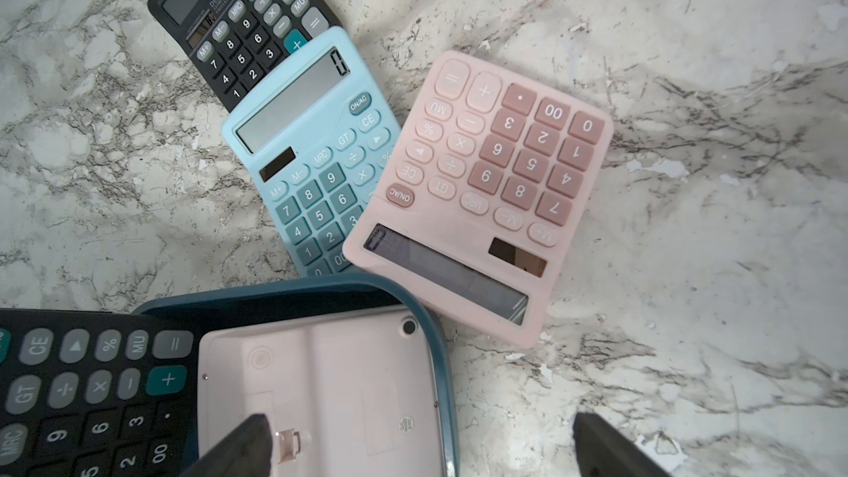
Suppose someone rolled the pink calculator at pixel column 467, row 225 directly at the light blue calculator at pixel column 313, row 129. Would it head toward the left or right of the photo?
left
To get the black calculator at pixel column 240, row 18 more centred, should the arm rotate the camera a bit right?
no
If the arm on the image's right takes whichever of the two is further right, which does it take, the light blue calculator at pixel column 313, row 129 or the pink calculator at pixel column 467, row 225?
the pink calculator
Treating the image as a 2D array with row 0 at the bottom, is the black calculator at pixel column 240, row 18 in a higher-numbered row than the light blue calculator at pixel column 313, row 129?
yes
